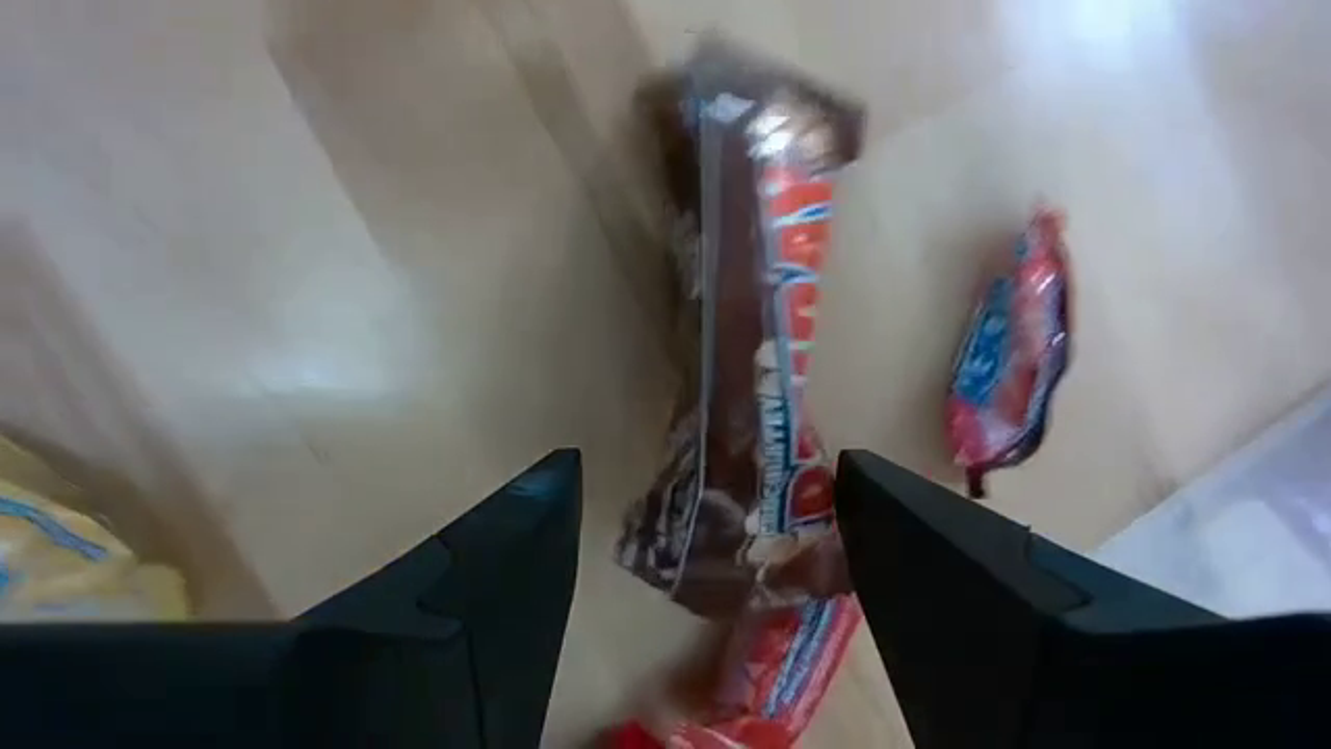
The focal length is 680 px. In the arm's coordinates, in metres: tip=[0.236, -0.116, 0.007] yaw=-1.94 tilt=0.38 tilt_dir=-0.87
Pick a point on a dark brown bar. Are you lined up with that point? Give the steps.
Dark brown bar: pixel (743, 396)
Where the gripper would land: (727, 489)
Gap right in the image ~ -0.001 m
Gap up in the image ~ 0.016 m
Image right, in the arm's axes = (cos(yaw), sin(yaw)) = (cos(-1.94), sin(-1.94)) = (-0.361, -0.933)
Image up, in the arm's axes = (-sin(yaw), cos(yaw)) = (0.933, -0.361)
Move = gap right * image right + gap up * image up = -0.001 * (-0.361, -0.933) + 0.016 * (0.933, -0.361) = (0.015, -0.005) m
Goal = tip + move = (0.236, -0.116) + (0.015, -0.005) = (0.251, -0.121) m
Distance to move = sqrt(0.015**2 + (-0.005)**2) = 0.016 m
Lined up (within 0.02 m)? 0.016 < 0.02, so yes
